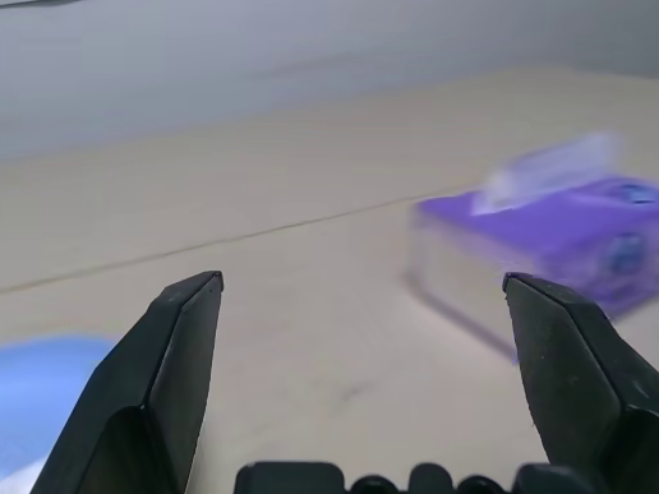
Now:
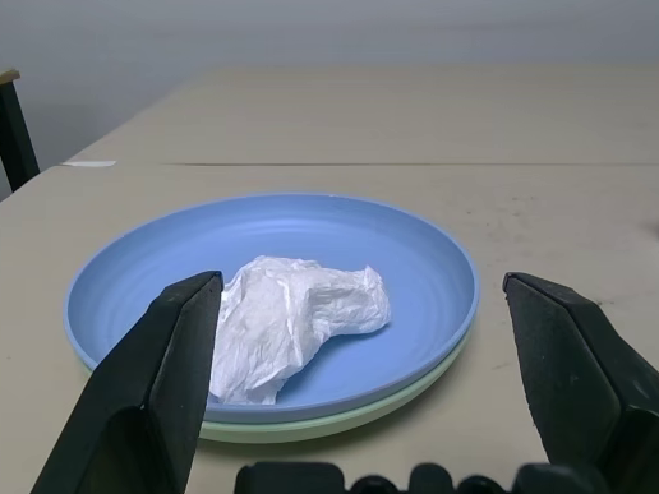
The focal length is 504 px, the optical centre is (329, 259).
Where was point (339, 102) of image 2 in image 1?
[143, 176]
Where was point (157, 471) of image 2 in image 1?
on the gripper
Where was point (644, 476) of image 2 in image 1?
on the gripper
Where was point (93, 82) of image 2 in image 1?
out of view
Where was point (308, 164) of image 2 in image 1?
[97, 260]
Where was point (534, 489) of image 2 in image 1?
on the gripper
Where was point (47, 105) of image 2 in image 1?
out of view
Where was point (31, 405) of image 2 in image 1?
out of view
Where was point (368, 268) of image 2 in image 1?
hidden
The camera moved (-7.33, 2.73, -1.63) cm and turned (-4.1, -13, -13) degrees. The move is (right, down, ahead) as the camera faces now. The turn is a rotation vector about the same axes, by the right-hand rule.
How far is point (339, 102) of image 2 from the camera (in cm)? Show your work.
Same point in image 1: (143, 176)
Lens distortion: small
Without the rotation = (143, 176) rotated by (4.1, 13, 13) degrees = (288, 118)
Shift in x = 288 − 339 = -51 px
Pixels from centre = 288 − 329 = -41 px
Depth = (focal length × move right − pixels from centre × move ahead) ÷ shift = (504 × (-7.33) − (-41) × (-1.63)) ÷ (-51) = (-3694.32 − 66.83) ÷ (-51) = -3761.15 ÷ (-51) = 73.7 cm
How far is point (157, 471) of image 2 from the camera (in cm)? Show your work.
Same point in image 1: it moves with the camera, so can't triangulate
Depth by eye ≈ 8.4 cm
